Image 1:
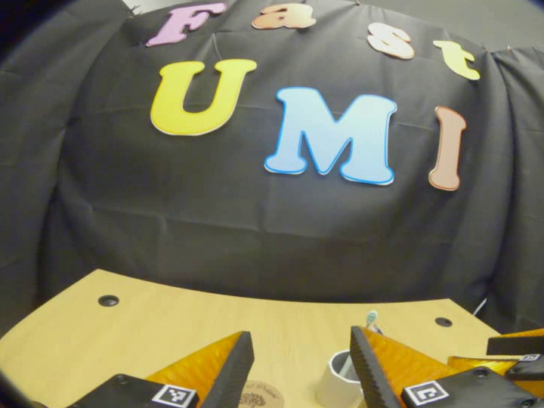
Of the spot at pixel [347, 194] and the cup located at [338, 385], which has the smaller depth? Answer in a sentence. The cup located at [338, 385] is closer to the camera.
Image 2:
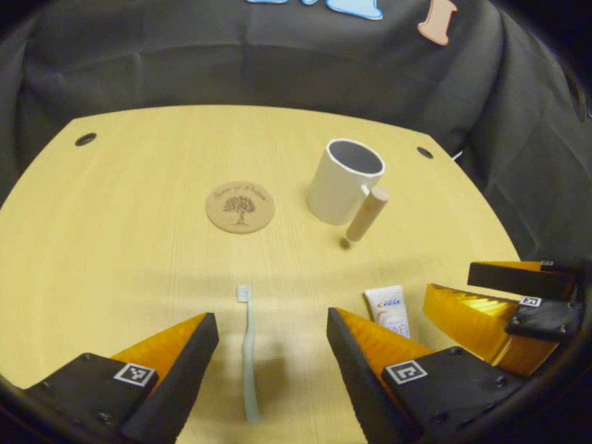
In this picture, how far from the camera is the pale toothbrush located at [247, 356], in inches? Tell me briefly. Roughly 7.2 inches.
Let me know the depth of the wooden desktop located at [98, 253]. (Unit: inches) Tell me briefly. Close to 8.2 inches.
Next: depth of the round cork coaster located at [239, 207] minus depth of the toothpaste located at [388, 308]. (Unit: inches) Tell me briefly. by 2.5 inches
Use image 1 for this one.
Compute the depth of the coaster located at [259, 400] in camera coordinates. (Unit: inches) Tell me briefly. 10.3 inches or so.
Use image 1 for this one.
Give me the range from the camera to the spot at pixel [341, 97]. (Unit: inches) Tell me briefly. Approximately 30.4 inches.
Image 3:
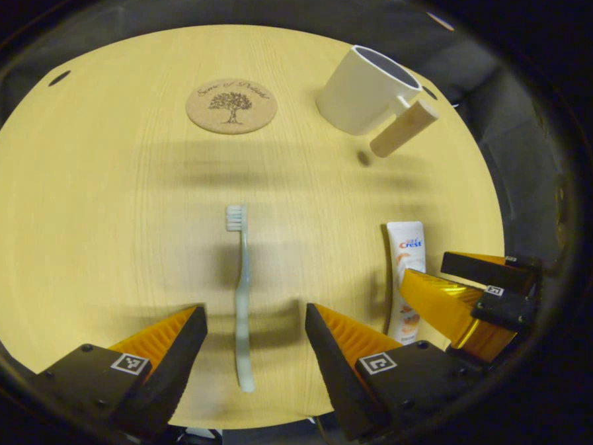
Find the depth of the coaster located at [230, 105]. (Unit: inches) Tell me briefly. 6.7 inches or so.
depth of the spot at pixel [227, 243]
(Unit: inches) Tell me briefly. Estimated at 5.8 inches.
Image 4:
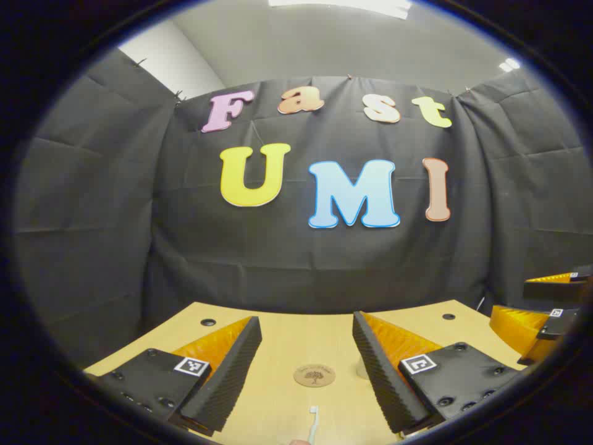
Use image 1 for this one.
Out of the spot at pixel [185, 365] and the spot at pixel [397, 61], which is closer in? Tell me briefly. The spot at pixel [185, 365], by the look of it.
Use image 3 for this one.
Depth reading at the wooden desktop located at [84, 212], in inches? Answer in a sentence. The depth is 4.3 inches.
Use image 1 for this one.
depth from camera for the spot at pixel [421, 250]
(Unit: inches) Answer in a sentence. It's roughly 30.1 inches from the lens.
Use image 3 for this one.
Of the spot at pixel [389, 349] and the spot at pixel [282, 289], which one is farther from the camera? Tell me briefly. The spot at pixel [282, 289].
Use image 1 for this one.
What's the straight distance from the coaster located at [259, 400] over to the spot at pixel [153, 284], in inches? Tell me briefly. Around 20.1 inches, point to point.
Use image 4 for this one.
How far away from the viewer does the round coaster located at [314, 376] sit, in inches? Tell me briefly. Around 13.5 inches.
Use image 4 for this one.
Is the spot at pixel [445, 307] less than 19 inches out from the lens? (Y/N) N
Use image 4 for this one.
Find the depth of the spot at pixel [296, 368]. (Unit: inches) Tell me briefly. Around 15.5 inches.
